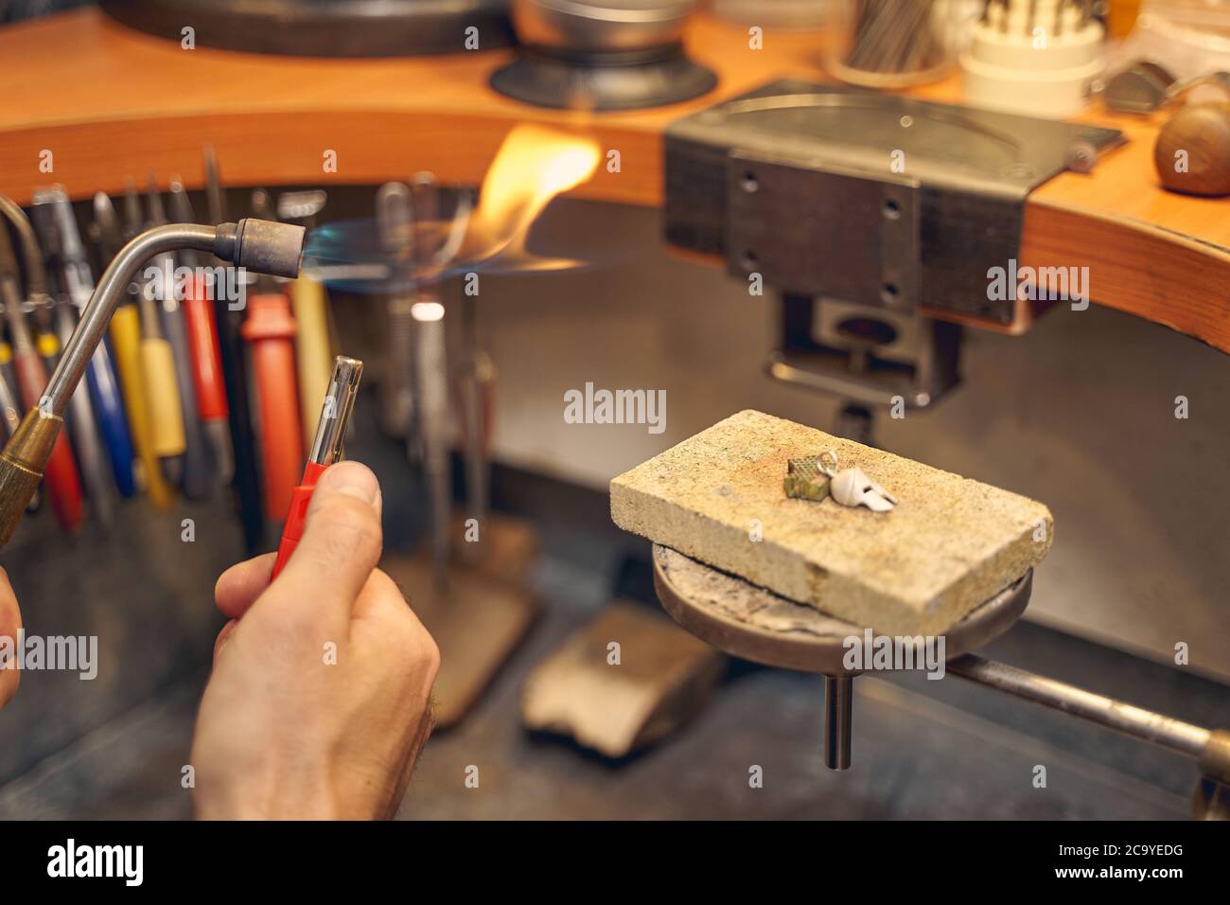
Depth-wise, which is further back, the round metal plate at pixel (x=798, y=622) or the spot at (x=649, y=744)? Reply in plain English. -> the spot at (x=649, y=744)
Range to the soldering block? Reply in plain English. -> Estimated at 59.5 cm.
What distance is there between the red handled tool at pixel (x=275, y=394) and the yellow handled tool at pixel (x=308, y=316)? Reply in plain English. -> I get 5.4 cm.
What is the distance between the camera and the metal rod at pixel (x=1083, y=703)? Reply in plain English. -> 64.7 cm or so.
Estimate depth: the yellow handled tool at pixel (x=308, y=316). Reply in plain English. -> Depth: 105.7 cm.
